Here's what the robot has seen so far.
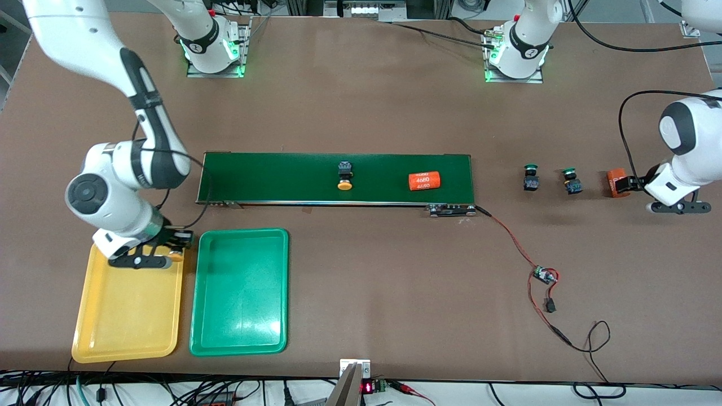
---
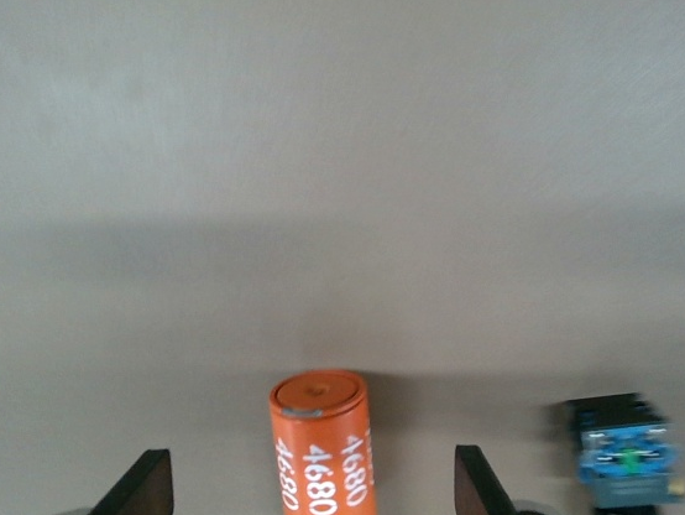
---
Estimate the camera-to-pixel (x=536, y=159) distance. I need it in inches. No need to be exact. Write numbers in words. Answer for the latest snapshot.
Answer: Eight inches
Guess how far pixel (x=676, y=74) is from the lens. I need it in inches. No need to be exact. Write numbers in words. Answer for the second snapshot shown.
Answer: Eight inches
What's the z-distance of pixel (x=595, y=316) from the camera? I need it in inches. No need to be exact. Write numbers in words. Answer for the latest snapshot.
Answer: Nine inches
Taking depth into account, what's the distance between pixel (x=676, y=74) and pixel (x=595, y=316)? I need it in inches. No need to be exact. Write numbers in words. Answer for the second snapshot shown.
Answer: Four inches
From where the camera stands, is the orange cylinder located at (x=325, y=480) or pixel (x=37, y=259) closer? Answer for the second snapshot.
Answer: The orange cylinder located at (x=325, y=480)
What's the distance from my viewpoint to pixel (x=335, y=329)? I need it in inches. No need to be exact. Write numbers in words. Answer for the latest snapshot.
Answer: Nine inches
